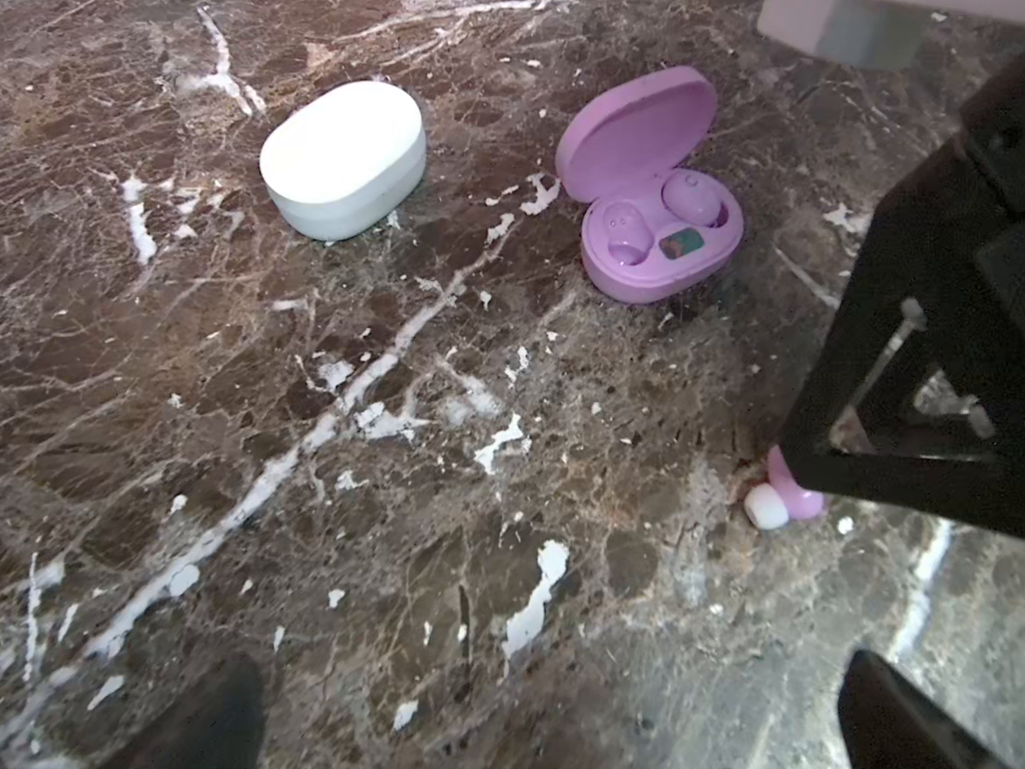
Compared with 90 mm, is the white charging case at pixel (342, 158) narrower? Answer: Yes.
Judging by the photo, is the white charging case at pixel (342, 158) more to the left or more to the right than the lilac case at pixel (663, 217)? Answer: Left.
